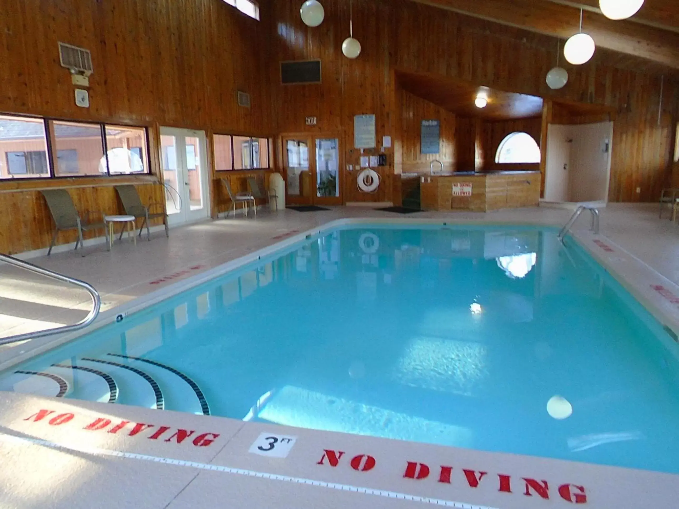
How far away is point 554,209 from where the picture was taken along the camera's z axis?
35.4ft

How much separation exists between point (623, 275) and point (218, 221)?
703cm

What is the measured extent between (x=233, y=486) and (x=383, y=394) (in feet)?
4.84

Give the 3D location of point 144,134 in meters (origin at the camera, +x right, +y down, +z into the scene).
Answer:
(-3.05, -1.87, 8.21)

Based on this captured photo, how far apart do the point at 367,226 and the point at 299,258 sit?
286 centimetres

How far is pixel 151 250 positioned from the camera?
681 centimetres

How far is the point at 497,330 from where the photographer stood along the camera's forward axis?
13.9 ft

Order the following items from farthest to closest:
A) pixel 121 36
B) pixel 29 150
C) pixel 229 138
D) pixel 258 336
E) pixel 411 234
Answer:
pixel 229 138 → pixel 411 234 → pixel 121 36 → pixel 29 150 → pixel 258 336

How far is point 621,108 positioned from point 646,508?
1078 cm

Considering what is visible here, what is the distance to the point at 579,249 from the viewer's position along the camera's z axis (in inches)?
276

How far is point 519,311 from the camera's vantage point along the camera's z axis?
4.71m

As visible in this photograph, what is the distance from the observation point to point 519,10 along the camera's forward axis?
8.20 metres

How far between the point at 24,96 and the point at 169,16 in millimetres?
3367

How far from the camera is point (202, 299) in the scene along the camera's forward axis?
5.08 m

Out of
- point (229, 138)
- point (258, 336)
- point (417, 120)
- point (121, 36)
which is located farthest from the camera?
point (417, 120)

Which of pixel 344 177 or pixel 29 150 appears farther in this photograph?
pixel 344 177

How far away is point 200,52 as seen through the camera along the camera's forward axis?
944 centimetres

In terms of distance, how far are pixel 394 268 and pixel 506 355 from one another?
2.83 m

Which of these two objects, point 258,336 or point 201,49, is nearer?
point 258,336

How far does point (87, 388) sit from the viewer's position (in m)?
3.15

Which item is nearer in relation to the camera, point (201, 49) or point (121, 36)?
point (121, 36)

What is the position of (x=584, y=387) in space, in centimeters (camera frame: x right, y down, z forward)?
(150, 82, 321)

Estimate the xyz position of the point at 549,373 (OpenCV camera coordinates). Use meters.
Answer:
(1.37, 0.77, 3.42)
